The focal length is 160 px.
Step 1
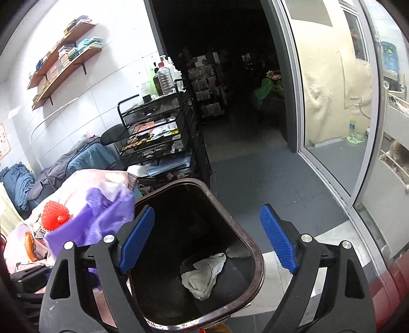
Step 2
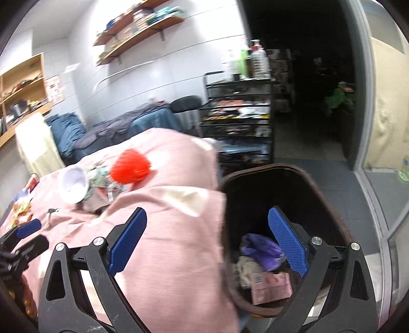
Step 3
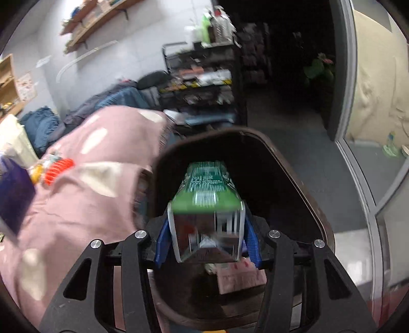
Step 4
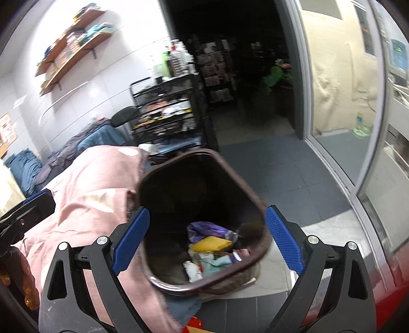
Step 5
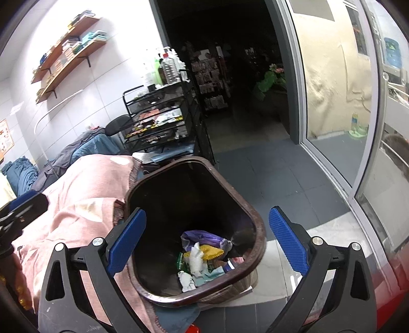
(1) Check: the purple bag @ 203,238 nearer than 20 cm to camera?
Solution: no
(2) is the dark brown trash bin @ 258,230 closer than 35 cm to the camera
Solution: yes
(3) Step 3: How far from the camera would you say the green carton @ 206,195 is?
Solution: 9.7 cm
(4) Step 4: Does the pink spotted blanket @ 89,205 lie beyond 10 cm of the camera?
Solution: yes
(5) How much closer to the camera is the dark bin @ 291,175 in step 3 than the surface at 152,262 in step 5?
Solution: 9.7 cm
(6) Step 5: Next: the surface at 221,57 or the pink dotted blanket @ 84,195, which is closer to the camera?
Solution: the pink dotted blanket @ 84,195
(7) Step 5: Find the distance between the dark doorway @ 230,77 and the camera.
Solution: 295.0 cm
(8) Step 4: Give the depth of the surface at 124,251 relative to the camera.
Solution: 6.8 cm
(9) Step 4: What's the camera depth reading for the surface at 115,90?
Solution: 115.8 cm
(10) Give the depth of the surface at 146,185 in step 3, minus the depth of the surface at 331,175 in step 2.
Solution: -93.0 cm
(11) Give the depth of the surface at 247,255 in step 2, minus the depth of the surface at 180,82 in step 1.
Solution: -34.1 cm
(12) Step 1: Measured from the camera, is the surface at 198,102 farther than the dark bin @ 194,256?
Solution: yes
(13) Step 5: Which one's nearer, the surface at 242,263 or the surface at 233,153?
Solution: the surface at 242,263
